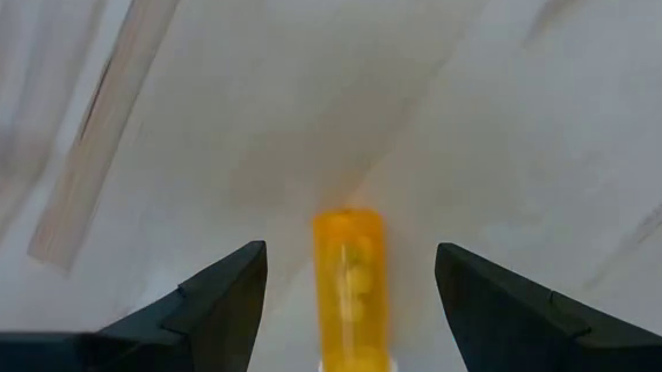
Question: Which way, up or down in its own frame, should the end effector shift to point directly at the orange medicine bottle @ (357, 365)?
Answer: down

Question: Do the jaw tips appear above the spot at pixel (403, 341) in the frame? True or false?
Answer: true

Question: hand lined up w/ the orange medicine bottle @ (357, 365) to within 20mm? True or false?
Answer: false

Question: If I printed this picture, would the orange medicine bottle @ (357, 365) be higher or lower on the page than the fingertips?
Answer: lower

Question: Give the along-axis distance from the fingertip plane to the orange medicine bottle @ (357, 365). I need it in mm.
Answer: roughly 7mm

